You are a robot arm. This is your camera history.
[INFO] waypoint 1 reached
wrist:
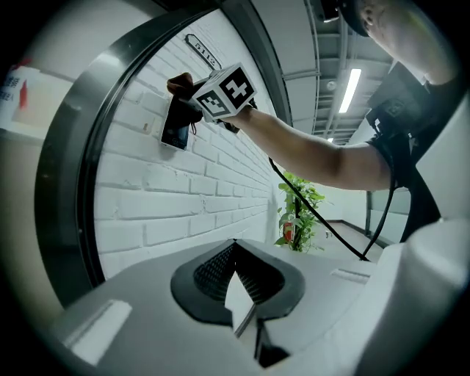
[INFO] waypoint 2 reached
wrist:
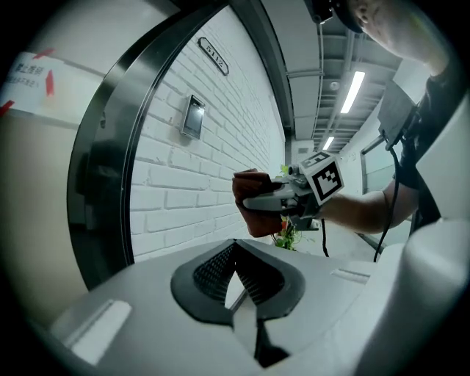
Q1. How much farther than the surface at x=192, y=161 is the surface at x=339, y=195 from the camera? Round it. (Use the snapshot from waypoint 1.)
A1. 288 centimeters.

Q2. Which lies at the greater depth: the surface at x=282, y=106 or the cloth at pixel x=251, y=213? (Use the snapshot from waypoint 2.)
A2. The surface at x=282, y=106 is the farther one.

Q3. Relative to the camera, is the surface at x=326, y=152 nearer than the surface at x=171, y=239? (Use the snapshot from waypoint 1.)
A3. Yes.

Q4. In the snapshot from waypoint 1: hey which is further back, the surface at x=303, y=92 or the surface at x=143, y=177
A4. The surface at x=303, y=92 is the more distant one.

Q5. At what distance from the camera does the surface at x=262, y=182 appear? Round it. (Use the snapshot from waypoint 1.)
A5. Looks like 99 centimeters.

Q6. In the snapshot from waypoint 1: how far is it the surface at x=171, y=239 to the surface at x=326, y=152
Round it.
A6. Best guess: 43 centimeters.

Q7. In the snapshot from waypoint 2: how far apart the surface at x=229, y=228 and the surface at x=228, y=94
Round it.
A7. Looks like 80 centimeters.

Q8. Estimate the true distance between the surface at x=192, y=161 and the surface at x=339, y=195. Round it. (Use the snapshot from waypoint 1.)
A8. Close to 489 centimeters.

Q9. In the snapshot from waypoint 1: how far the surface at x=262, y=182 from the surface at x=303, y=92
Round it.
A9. Best guess: 206 centimeters.

